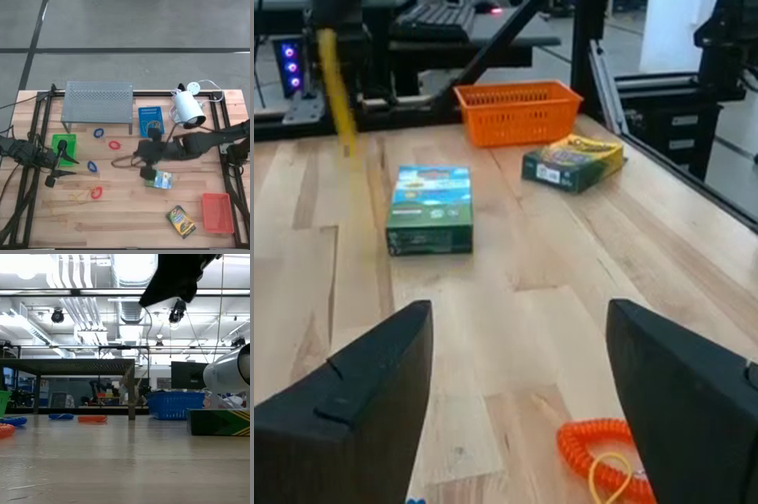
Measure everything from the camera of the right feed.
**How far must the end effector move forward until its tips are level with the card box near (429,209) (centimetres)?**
32.1 cm.

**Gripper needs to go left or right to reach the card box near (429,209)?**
Left.

